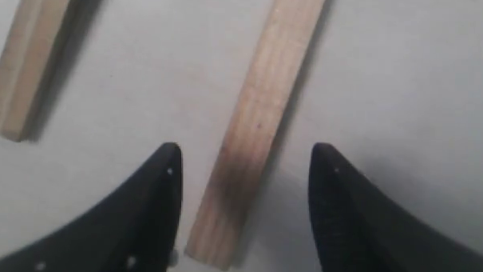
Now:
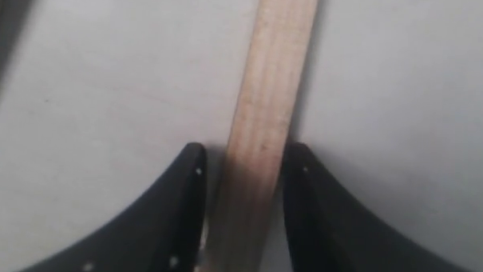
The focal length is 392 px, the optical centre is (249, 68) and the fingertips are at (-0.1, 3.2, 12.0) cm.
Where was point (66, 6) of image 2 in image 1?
out of view
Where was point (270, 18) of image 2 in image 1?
[279, 17]
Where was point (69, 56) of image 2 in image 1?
[130, 41]
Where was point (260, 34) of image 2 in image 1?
[269, 29]
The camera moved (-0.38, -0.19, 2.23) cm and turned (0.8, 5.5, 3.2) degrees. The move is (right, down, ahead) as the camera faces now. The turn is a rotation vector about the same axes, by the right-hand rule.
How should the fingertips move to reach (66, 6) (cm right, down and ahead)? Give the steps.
Same point in image 1: out of view, so can't triangulate
Estimated depth ≈ 12.4 cm
Right of the camera = (x − centre x) × depth / focal length = (66 − 249) × 12.4 / 392 = -5.8 cm
Down from the camera = (y − centre y) × depth / focal length = (6 − 68) × 12.4 / 392 = -2.0 cm
From the fingertips = (right, down, depth) − fingertips = (-5.8, -2.0, 12.4) − (-0.1, 3.2, 12.0) = (-5.7, -5.2, 0.4) cm
Is that point where the fingertips would close? no
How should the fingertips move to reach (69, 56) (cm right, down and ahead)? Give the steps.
Same point in image 1: (130, 41)
Lens distortion: small
With the camera's turn undone = (130, 41) rotated by (-0.8, -5.5, -3.2) degrees = (86, 54)
Disparity in x = 86 − 69 = 17 px
Pixels from centre = 86 − 249 = -163 px
Depth = (focal length × move right − pixels from centre × move ahead) / disparity = (392 × (-0.38) − (-163) × 2.23) / 17 = (-148.96 − (-363.49)) / 17 = 214.53 / 17 = 12.6 cm
Right of the camera = (x − centre x) × depth / focal length = (69 − 249) × 12.6 / 392 = -5.8 cm
Down from the camera = (y − centre y) × depth / focal length = (56 − 68) × 12.6 / 392 = -0.4 cm
From the fingertips = (right, down, depth) − fingertips = (-5.8, -0.4, 12.6) − (-0.1, 3.2, 12.0) = (-5.7, -3.6, 0.6) cm
Is that point where the fingertips would close? no
